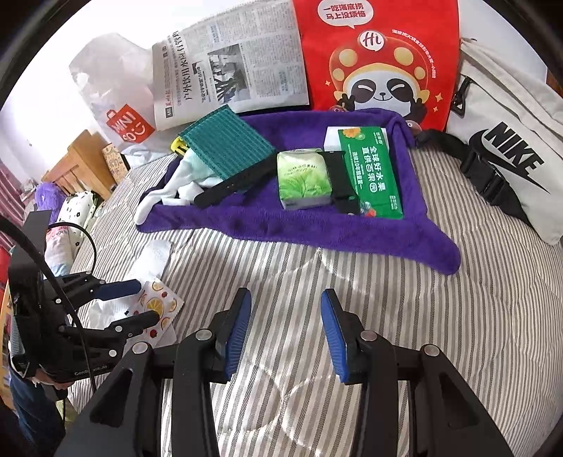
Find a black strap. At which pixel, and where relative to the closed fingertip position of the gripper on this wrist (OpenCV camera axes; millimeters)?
(232, 185), offset (-62, -98, 107)

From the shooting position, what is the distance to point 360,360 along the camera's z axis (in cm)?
6.8

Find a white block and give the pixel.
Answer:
(331,139)

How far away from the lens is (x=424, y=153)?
258mm

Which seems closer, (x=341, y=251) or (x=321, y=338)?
(x=321, y=338)

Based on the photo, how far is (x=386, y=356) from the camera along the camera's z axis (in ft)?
0.21

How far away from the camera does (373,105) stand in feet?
0.85

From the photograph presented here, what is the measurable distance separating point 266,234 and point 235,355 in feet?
0.48

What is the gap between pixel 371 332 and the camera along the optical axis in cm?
7.7

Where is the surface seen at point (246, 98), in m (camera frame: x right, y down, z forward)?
(-0.066, -0.232, 0.301)

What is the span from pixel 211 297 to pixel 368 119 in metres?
0.31

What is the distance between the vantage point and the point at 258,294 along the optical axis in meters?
0.19

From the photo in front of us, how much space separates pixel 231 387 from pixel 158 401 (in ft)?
0.39

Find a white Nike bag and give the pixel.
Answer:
(510, 151)

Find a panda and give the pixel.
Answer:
(380,60)

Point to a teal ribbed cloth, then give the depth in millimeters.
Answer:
[225,148], 245 millimeters

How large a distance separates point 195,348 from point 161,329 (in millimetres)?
164

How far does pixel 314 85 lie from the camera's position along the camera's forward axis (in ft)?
0.88

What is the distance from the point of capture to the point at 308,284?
190 millimetres

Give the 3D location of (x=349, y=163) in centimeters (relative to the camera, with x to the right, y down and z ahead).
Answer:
(7.0, -8.4, 22.4)

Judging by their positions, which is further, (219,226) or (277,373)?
(219,226)

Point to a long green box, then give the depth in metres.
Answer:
[371, 172], 0.214 metres

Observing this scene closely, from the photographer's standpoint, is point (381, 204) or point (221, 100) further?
point (221, 100)
